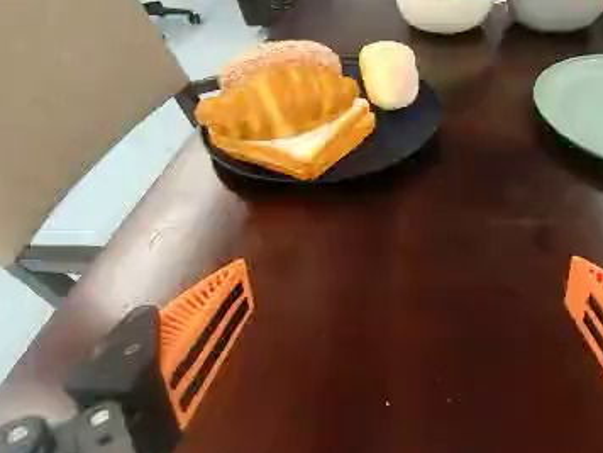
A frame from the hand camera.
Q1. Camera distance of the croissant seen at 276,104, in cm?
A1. about 34.9 centimeters

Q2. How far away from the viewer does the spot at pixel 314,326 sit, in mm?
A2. about 280 millimeters

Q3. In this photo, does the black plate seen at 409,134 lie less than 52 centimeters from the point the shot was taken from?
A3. yes

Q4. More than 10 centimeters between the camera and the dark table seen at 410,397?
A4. yes

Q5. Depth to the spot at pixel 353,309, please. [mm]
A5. about 282 millimeters

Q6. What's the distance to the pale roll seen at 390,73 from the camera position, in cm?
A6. about 40.7 centimeters

